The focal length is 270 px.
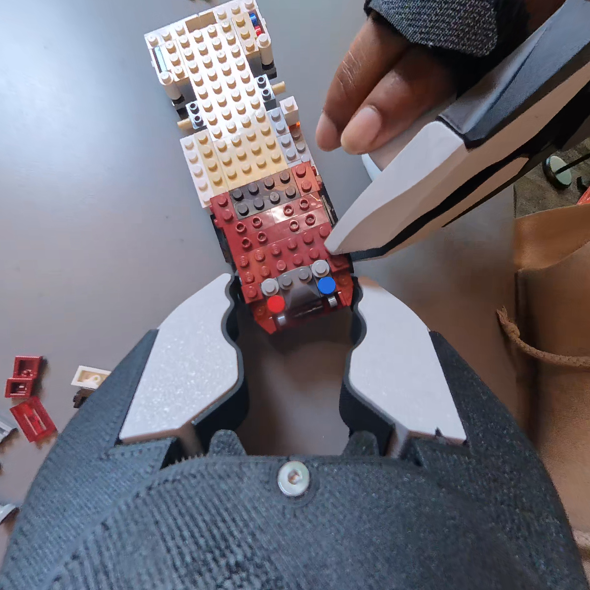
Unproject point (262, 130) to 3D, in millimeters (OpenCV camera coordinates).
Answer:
(-17, -84, 138)

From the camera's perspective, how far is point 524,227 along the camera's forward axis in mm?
264

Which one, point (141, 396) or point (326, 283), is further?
point (326, 283)

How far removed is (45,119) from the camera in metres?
0.139

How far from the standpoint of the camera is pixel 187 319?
0.096 meters

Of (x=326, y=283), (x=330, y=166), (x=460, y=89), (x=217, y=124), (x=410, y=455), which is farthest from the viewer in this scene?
(x=330, y=166)

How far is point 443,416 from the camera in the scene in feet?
0.212

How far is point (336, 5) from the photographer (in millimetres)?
238

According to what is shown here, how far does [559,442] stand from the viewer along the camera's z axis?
0.168m

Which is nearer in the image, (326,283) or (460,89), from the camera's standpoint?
(460,89)

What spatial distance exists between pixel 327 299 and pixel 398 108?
0.247 feet

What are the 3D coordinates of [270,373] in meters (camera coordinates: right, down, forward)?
(-0.014, 0.043, 0.147)

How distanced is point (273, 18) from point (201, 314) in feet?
0.818

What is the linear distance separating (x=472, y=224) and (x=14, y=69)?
1.040 feet

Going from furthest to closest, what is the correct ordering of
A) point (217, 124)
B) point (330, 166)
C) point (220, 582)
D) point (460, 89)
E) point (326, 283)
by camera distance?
point (330, 166) → point (217, 124) → point (326, 283) → point (460, 89) → point (220, 582)

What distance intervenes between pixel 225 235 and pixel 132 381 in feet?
0.272

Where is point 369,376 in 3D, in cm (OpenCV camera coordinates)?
(2.1, 2.3, 7.5)

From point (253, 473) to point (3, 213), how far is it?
163mm

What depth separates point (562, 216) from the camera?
0.795 feet

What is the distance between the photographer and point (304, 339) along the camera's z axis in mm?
158

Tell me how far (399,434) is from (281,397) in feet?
0.306

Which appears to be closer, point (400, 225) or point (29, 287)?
point (400, 225)

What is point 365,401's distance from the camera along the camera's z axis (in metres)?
0.068
